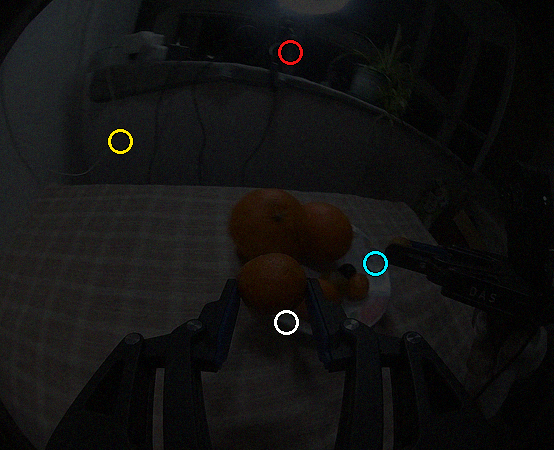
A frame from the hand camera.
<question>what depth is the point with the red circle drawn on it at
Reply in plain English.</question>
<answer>It's about 872 millimetres away.</answer>
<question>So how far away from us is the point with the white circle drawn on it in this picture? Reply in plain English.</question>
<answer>The point with the white circle drawn on it sits about 154 millimetres away.</answer>
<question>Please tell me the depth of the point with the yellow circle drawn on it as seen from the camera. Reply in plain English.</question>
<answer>The point with the yellow circle drawn on it sits about 373 millimetres away.</answer>
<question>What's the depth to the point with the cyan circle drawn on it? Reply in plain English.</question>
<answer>The point with the cyan circle drawn on it sits about 238 millimetres away.</answer>
